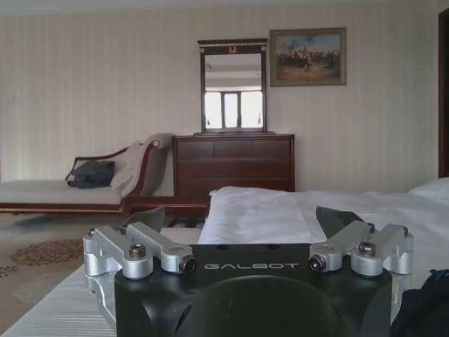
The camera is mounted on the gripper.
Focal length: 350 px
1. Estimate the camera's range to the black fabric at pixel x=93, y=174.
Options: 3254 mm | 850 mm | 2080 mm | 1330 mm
3254 mm
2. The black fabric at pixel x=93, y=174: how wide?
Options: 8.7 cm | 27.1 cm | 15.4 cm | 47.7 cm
27.1 cm
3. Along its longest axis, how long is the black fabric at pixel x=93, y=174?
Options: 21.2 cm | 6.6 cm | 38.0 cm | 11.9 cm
38.0 cm
